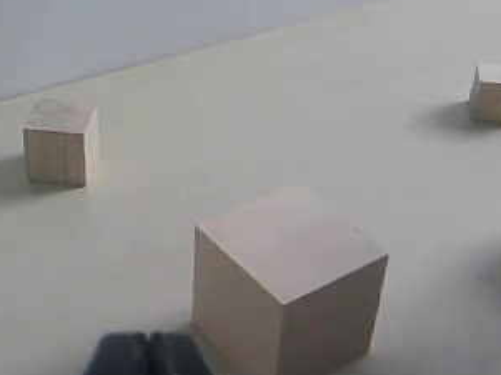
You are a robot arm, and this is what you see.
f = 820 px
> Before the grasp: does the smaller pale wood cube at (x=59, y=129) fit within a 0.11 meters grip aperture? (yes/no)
yes
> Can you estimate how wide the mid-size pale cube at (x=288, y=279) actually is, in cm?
roughly 12.0 centimeters
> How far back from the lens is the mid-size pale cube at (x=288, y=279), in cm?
Around 44.6 centimeters.
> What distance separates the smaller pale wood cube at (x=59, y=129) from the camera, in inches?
It's roughly 24.9 inches from the lens.
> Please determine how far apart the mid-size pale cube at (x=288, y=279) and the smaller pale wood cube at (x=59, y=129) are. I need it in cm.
Approximately 25.4 centimeters.
